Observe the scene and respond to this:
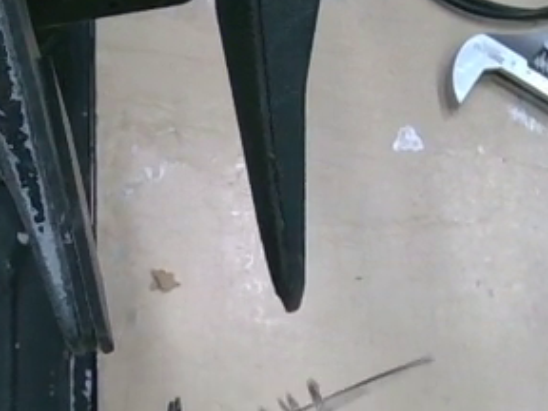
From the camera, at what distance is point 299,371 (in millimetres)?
444

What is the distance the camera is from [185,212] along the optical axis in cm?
47.0

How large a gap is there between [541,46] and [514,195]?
92 mm

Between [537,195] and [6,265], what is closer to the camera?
[6,265]

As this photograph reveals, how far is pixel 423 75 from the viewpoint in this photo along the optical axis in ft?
1.670

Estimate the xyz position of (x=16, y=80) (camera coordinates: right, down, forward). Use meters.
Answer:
(-0.042, -0.020, 0.134)

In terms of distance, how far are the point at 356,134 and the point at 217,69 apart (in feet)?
0.299

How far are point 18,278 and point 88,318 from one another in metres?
0.318

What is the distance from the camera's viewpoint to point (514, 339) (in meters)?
0.460

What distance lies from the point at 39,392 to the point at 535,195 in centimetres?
30.0

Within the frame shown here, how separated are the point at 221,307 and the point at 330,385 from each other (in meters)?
0.072

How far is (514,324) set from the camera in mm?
463

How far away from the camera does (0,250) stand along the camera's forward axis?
1.474 feet

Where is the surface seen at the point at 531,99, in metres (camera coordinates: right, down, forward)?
(0.150, -0.061, 0.508)

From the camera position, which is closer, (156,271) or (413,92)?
(156,271)

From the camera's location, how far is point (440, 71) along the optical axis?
0.511m

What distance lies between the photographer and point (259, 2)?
0.139 meters

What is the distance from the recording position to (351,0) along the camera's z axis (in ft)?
1.715

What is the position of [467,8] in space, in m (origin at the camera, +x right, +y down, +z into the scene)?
(0.114, -0.117, 0.521)

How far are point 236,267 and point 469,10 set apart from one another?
0.700ft

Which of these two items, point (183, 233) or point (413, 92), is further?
point (413, 92)
